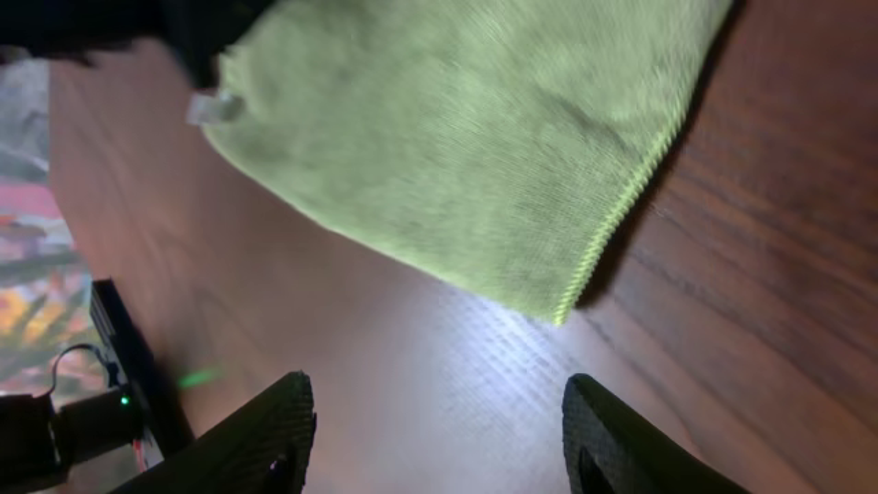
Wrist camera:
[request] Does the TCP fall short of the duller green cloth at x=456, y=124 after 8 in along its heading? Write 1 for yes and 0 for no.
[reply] 0
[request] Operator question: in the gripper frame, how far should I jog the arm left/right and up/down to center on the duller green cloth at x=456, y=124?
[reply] right by 0.3 in / up by 1.5 in
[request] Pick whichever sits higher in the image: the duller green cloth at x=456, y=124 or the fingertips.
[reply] the duller green cloth at x=456, y=124
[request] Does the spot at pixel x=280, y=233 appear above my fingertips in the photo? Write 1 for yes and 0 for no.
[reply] 1
